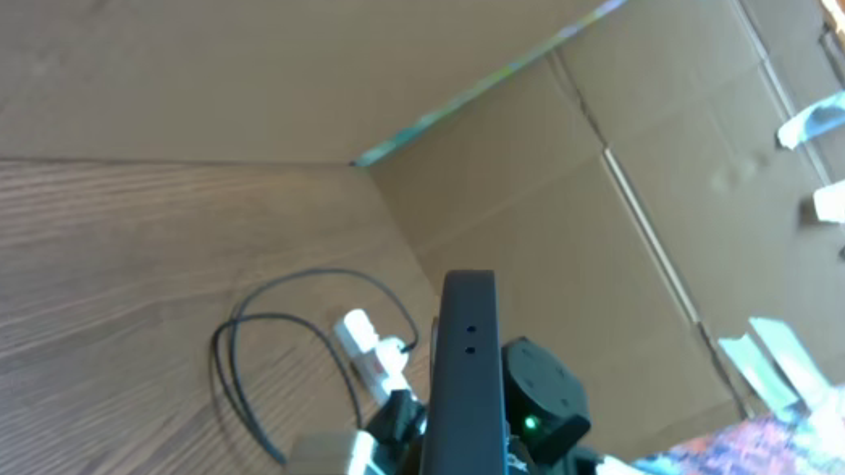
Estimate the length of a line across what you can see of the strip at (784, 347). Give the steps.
Physical size ≈ 19.3 cm
Edges: (764, 318), (823, 402)
Size in pixels = √((823 − 764)² + (402 − 318)²) = 103 px
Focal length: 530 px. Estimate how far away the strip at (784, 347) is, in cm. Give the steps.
Depth = focal length × physical size / size in pixels = 530 × 19.3 / 103 = 99.3 cm
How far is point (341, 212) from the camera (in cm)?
91.9
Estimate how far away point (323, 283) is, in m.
0.770
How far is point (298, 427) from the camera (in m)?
0.589
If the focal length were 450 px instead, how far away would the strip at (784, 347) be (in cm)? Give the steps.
Depth = focal length × physical size / size in pixels = 450 × 19.3 / 103 = 84.3 cm
